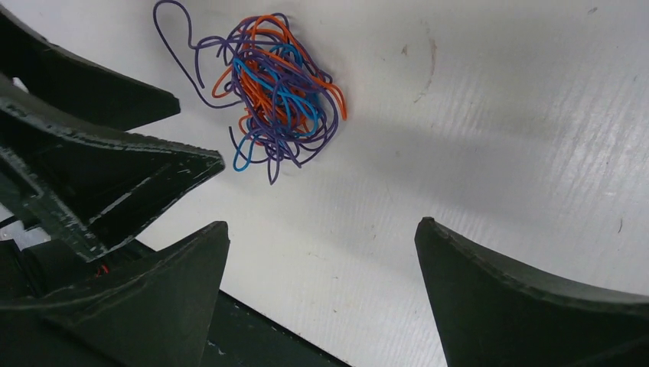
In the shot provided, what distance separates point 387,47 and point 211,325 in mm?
309

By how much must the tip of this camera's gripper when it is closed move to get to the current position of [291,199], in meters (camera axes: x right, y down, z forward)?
(-0.023, -0.003, 0.106)

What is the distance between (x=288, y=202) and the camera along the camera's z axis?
256 mm

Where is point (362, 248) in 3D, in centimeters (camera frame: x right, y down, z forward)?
(2.8, 4.8, 23.4)

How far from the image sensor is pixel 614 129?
15.5 cm

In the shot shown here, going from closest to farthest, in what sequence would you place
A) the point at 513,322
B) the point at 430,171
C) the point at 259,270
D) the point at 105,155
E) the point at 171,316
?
the point at 513,322, the point at 171,316, the point at 105,155, the point at 430,171, the point at 259,270

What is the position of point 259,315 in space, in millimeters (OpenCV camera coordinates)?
(-58, 124, 303)

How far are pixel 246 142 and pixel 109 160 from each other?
4.69 inches

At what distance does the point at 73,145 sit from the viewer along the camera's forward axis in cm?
14.0

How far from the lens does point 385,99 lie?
20.4 centimetres

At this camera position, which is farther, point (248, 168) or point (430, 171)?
point (248, 168)

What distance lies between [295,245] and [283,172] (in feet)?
0.193

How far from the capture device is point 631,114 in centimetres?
15.1

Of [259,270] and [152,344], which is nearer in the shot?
[152,344]

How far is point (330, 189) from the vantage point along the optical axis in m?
0.236

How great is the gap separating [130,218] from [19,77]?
0.364 feet

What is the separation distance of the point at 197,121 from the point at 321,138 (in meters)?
0.126

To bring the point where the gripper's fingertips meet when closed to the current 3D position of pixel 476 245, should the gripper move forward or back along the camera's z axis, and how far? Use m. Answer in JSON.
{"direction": "back", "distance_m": 0.042}

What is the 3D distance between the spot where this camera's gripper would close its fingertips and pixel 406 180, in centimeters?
8.2

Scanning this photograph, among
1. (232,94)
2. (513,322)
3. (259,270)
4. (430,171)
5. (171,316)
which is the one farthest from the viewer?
(259,270)

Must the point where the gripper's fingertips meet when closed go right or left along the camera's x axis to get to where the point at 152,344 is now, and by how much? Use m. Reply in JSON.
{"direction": "left", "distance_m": 0.042}

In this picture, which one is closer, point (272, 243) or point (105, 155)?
point (105, 155)

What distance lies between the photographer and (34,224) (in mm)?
158

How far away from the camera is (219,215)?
0.976 ft

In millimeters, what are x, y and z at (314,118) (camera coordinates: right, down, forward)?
(-5, -40, 212)

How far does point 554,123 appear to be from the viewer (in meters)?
0.166

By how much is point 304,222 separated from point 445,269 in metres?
0.150
